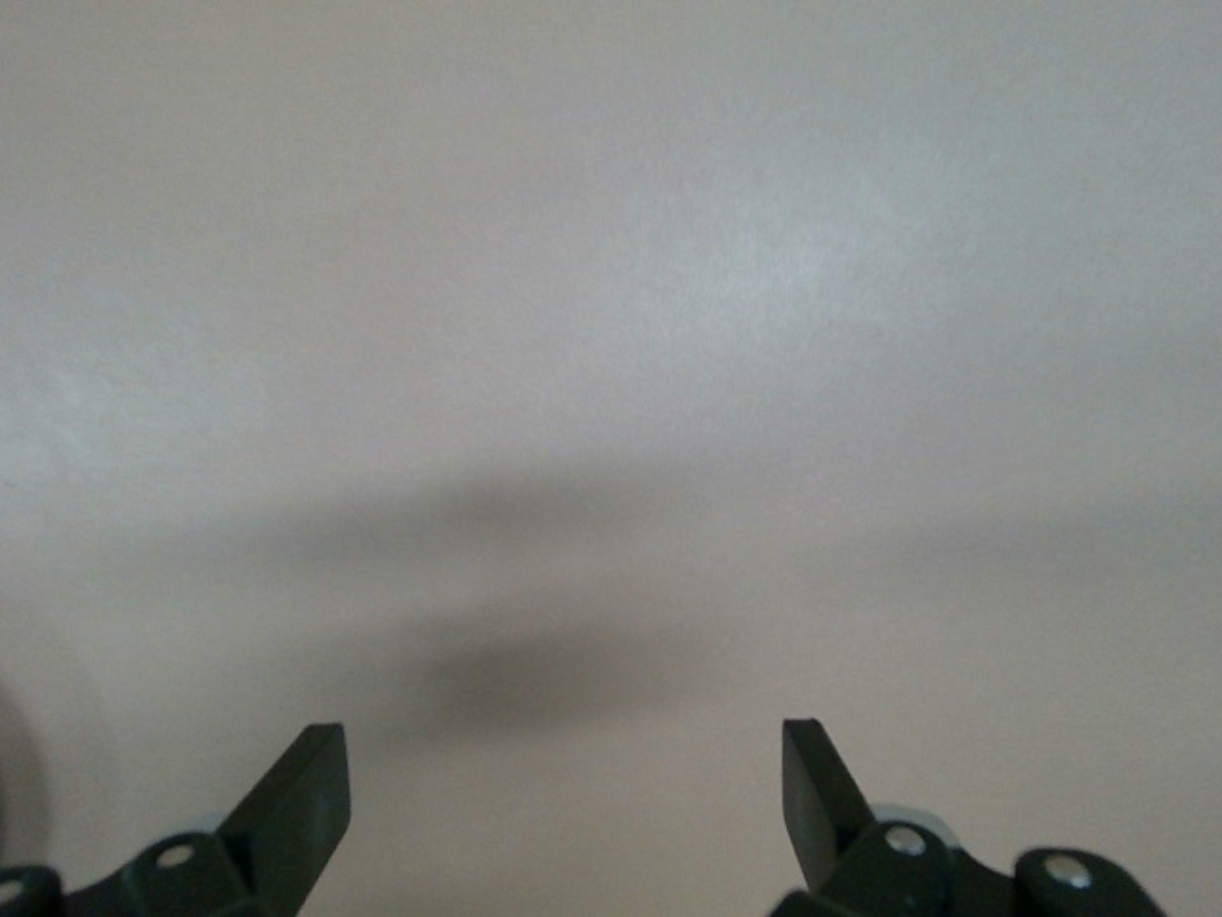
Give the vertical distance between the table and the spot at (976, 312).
0.0 inches

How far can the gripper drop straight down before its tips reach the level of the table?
6.5 inches

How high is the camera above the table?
12.6 inches

